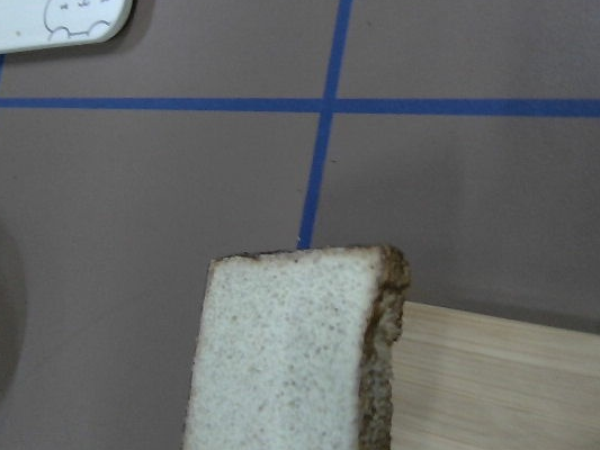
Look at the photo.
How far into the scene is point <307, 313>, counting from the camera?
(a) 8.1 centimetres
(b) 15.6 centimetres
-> b
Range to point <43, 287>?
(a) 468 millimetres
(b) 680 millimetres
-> a
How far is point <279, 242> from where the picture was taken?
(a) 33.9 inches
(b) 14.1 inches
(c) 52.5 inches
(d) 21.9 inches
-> b
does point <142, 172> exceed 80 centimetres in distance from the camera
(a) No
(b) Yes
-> a
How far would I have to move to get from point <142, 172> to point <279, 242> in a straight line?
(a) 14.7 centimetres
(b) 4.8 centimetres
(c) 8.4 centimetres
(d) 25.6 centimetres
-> a
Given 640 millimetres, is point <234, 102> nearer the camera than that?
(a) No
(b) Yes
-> b
